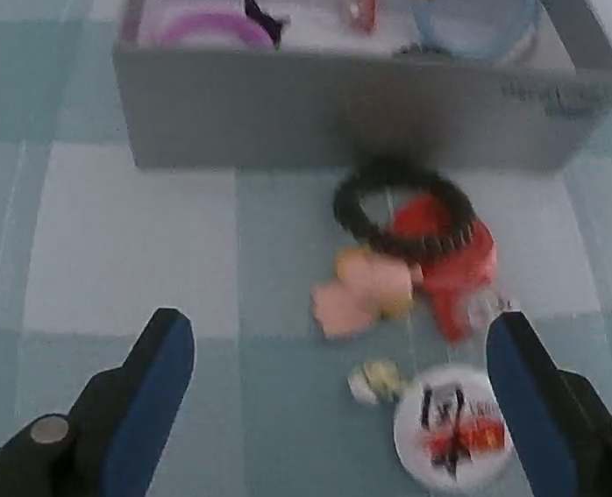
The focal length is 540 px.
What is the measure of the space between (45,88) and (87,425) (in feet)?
0.58

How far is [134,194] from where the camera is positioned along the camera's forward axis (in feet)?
0.63

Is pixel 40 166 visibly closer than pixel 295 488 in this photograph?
No

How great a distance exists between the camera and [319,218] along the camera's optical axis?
19.8cm

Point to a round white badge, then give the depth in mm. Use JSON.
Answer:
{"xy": [453, 429], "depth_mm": 163}

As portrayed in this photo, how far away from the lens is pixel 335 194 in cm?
18.8

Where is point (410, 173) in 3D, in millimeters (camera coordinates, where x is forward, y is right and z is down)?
(202, 40, -28)

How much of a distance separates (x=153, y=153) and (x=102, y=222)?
3.1 centimetres

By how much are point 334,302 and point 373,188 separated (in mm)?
50

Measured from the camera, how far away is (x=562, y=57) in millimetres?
209

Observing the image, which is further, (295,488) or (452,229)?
(452,229)

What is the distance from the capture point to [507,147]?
0.660 ft

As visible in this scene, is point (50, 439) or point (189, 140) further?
point (189, 140)

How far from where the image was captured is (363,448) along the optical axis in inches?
6.48

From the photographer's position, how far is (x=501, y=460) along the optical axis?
0.530ft

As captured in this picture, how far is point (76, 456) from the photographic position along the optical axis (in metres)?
0.07

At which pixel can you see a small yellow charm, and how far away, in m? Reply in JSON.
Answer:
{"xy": [374, 381], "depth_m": 0.167}

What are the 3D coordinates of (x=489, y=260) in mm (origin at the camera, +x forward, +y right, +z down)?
(193, 68, 5)

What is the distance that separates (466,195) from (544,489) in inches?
5.94
